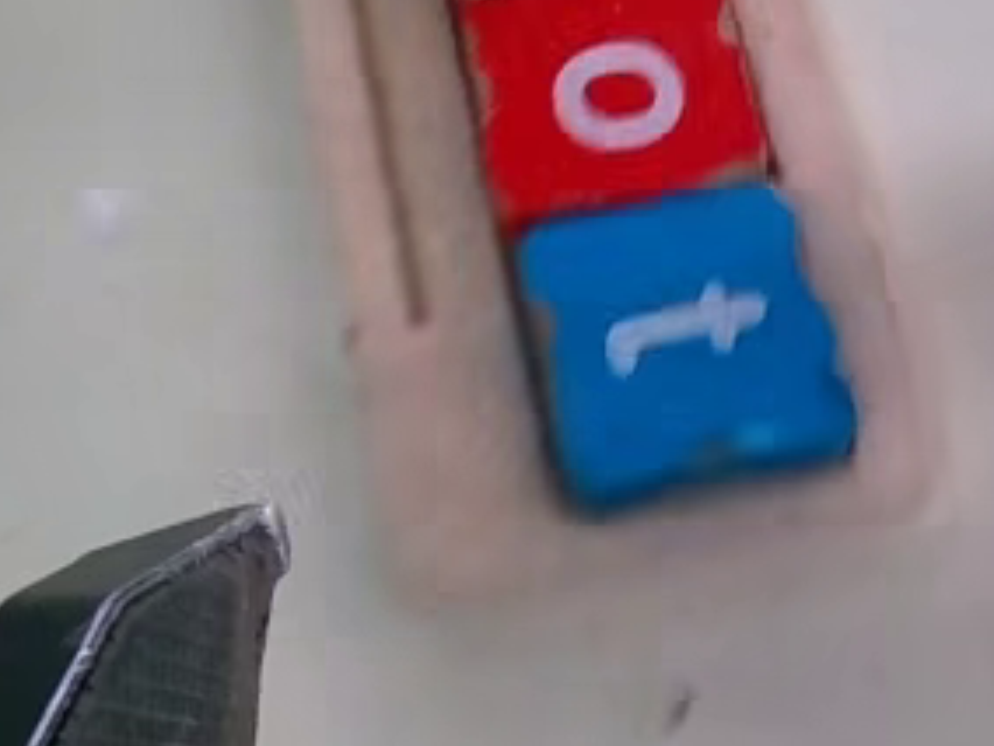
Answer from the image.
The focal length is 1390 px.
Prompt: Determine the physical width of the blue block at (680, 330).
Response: about 31 mm

